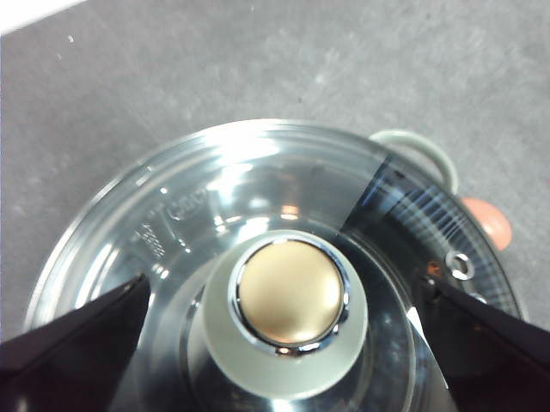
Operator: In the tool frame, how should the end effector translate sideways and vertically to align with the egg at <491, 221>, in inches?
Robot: Right: 7.1 in; down: 2.3 in
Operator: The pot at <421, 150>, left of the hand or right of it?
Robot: Right
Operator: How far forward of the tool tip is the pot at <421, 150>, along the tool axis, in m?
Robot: About 0.155 m
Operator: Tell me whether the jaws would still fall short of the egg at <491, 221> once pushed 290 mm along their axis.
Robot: No
